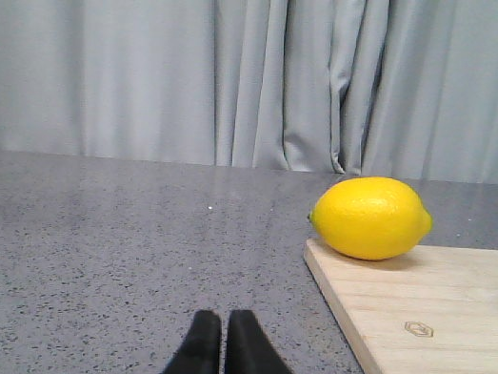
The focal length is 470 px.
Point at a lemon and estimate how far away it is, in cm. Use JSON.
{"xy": [369, 217], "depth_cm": 35.0}
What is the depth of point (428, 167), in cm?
77.6
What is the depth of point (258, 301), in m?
0.341
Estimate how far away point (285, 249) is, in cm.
43.6
